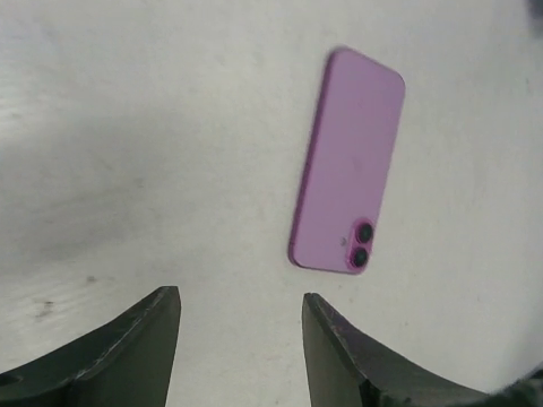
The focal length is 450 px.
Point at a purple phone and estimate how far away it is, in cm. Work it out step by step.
Location: (347, 175)
Opposite edges: (324, 271), (369, 58)
Size in pixels = sqrt((369 - 324)^2 + (271 - 58)^2) = 218 px
True size: about 14.7 cm
Distance from the camera = focal length * true size / size in pixels = 450 * 14.7 / 218 = 30.3 cm
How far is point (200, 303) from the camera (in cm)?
27.0
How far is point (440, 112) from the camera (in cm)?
35.5
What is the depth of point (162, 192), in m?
0.25
